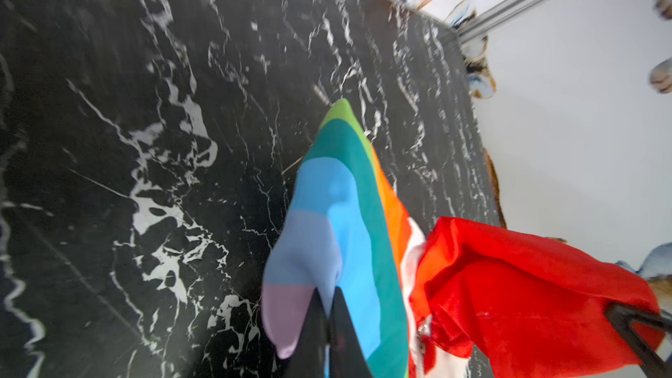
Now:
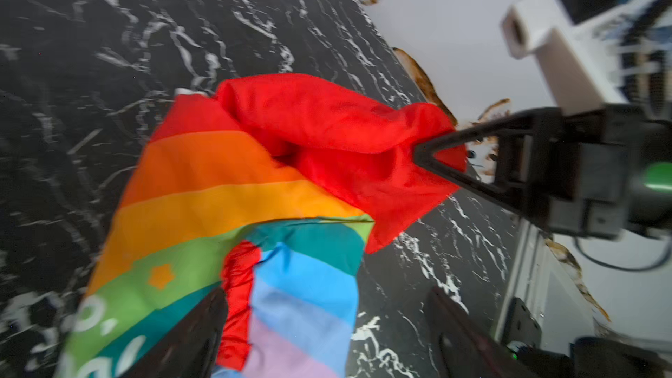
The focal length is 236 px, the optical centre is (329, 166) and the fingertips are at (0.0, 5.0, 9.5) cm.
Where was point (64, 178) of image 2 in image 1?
[274, 195]
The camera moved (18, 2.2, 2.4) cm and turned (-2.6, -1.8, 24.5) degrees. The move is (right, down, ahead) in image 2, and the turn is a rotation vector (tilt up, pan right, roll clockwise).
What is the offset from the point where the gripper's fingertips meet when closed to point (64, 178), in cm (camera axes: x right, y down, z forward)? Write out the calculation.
Same point in image 1: (274, 195)
Lens distortion: small
With the camera's turn undone = (274, 195) rotated by (2.6, 1.8, -24.5) degrees = (296, 203)
Disparity in x = 296 − 64 = 232 px
Pixels from centre = 296 − 329 = -33 px
Depth = (focal length × move right − pixels from centre × move ahead) ÷ disparity = (236 × 18 − (-33) × 2.4) ÷ 232 = (4248 − (-79.2)) ÷ 232 = 4327.2 ÷ 232 = 18.7 cm
Right of the camera = (x − centre x) × depth ÷ focal length = (64 − 329) × 18.7 ÷ 236 = -21.0 cm
Down from the camera = (y − centre y) × depth ÷ focal length = (178 − 166) × 18.7 ÷ 236 = 1.0 cm
From the fingertips = (right, down, depth) − fingertips = (-21.0, 1.0, 18.7) − (0.0, 5.0, 9.5) = (-21.0, -4.0, 9.2) cm
If I closed now, would that point be between the fingertips? no
